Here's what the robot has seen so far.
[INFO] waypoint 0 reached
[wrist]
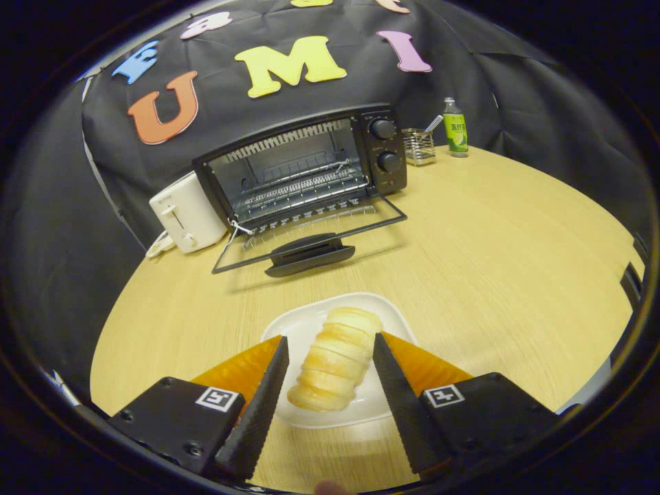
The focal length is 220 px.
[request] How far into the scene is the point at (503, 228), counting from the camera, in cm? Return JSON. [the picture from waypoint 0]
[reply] {"estimate_cm": 23}
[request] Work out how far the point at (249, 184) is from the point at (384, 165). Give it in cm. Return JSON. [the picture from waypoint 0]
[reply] {"estimate_cm": 32}
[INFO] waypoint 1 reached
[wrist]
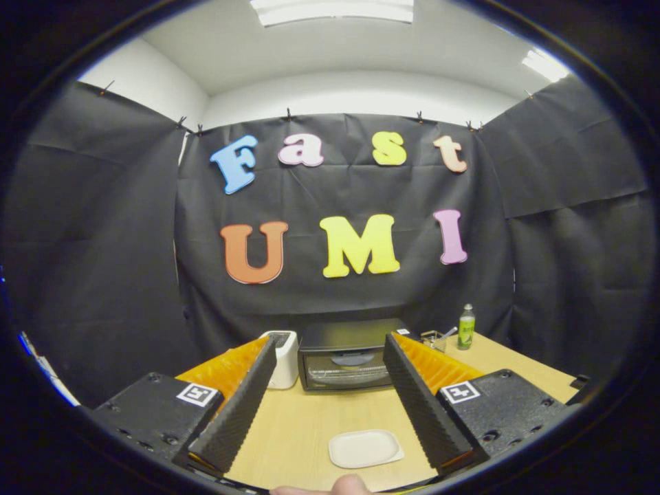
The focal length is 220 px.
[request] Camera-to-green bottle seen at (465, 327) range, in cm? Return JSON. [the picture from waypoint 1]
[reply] {"estimate_cm": 65}
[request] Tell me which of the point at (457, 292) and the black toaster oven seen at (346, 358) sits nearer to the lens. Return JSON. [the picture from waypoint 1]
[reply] {"estimate": "black toaster oven seen at (346, 358)"}
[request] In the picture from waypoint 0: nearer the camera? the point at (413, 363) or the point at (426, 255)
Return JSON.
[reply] {"estimate": "point at (413, 363)"}
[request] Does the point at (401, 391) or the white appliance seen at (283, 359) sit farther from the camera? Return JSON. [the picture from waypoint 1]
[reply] {"estimate": "white appliance seen at (283, 359)"}
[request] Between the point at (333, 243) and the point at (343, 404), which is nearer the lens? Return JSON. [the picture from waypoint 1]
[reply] {"estimate": "point at (343, 404)"}
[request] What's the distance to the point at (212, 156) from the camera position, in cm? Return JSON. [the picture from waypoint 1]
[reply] {"estimate_cm": 98}
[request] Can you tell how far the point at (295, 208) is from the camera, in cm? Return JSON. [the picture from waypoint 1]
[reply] {"estimate_cm": 101}
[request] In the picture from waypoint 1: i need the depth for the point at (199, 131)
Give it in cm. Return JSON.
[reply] {"estimate_cm": 96}
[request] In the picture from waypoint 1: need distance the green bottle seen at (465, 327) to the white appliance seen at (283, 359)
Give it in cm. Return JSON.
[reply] {"estimate_cm": 64}
